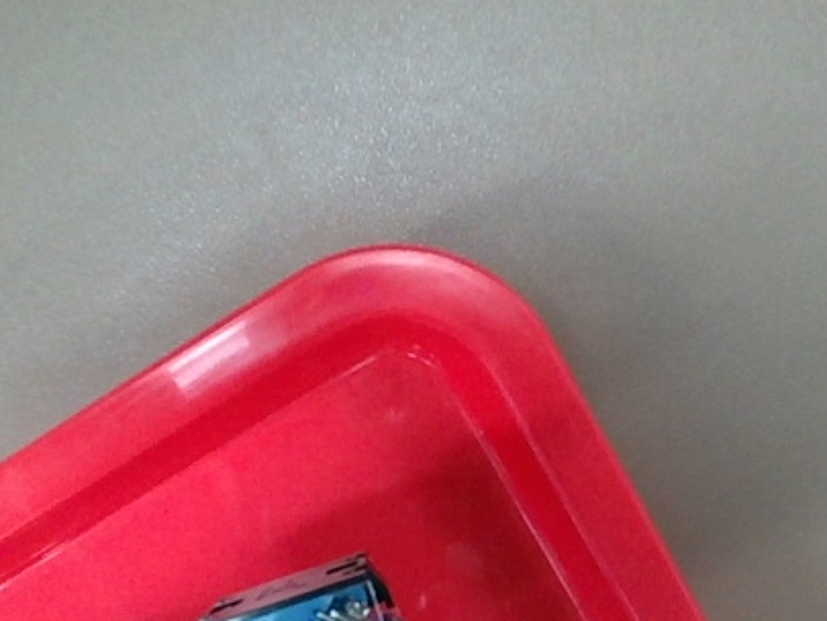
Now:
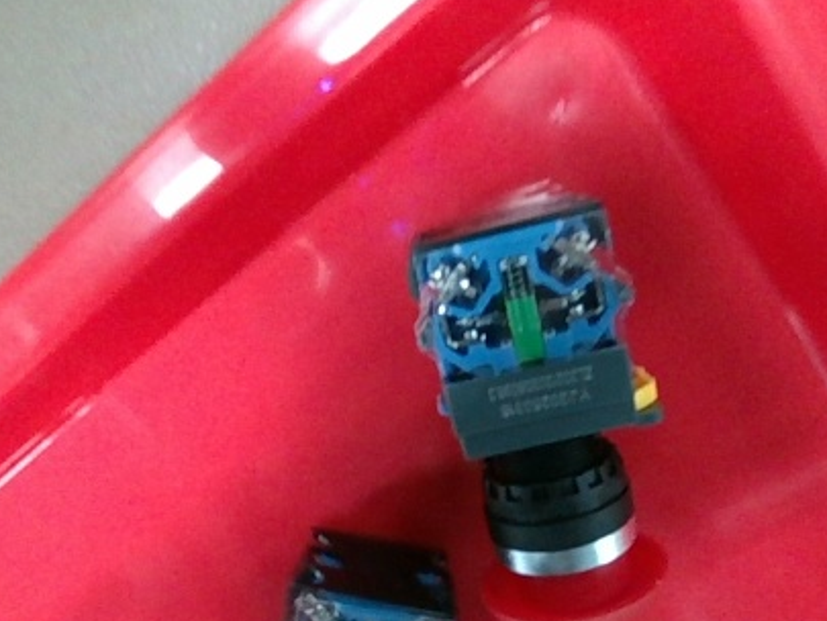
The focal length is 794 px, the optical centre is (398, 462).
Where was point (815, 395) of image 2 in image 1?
out of view
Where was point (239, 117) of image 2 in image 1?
[129, 422]
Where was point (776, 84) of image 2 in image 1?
[536, 436]
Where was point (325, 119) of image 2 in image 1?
[199, 422]
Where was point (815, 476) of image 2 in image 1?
out of view
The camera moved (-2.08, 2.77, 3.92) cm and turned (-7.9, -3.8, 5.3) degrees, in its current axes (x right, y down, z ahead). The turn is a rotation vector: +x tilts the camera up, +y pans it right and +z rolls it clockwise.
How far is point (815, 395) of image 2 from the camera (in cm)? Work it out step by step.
Match in image 1: out of view, so can't triangulate
Estimated depth: about 16.5 cm
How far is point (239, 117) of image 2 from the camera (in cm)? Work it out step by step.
Match in image 1: (129, 422)
Lens distortion: small
Corrected for the turn = (129, 422) rotated by (7.9, 3.8, -5.3) degrees = (176, 336)
Parallax in y = 336 - 117 = 219 px
Pixels from centre = 336 - 462 = -126 px
Depth = (focal length * move down - pixels from centre * move ahead) / parallax = (794 * 2.77 - (-126) * 3.92) / 219 = (2199.38 - (-493.92)) / 219 = 2693.3 / 219 = 12.3 cm
